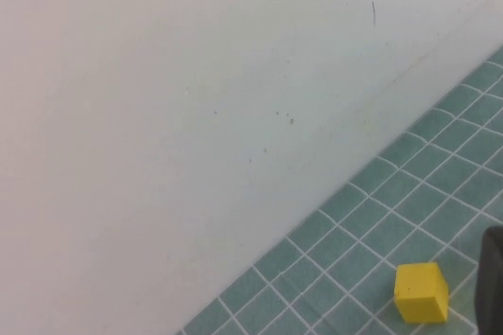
Q: Depth of the yellow block from the viewer, in centimetres? Number only.
A: 48.4
Q: Before I do anything, I need to know how wide the yellow block is. In centimetres, please. Number only.
A: 4.7
